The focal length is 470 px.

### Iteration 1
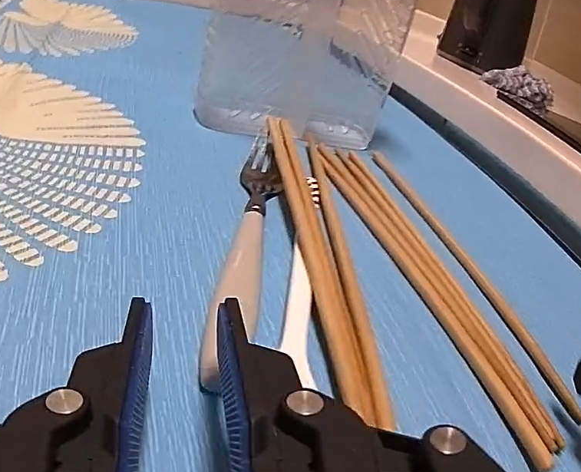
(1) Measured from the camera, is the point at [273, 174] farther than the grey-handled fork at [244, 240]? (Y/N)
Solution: Y.

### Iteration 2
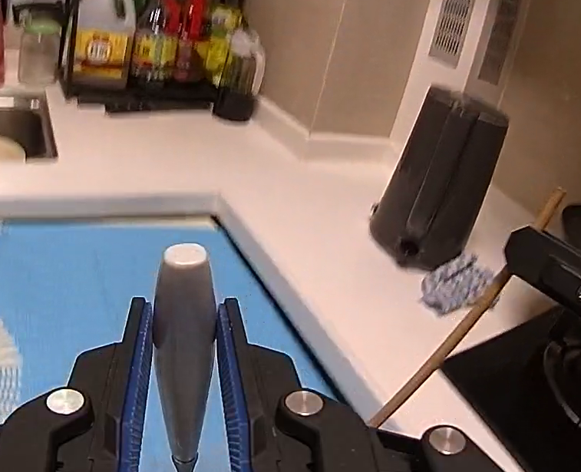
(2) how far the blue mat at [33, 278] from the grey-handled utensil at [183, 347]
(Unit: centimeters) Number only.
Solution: 44.8
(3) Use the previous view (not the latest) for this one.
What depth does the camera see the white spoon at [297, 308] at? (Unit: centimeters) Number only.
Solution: 17.6
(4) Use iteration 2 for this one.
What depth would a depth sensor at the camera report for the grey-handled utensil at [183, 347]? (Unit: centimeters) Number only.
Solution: 11.9
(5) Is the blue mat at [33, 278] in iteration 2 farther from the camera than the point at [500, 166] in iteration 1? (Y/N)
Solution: Y.
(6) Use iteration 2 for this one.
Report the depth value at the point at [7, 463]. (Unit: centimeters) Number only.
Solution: 5.7
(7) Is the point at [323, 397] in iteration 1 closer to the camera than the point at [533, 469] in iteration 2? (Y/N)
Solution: Y.
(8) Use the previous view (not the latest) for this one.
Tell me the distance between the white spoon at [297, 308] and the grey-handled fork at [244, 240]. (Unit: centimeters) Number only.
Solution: 4.0
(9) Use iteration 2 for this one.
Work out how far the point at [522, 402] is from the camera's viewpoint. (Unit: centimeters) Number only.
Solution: 47.5
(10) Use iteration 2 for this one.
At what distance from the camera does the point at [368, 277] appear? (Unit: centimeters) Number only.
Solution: 62.0
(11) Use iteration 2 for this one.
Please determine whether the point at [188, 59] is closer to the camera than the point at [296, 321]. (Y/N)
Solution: N.
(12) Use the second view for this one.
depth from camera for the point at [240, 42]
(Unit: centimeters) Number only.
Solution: 92.0
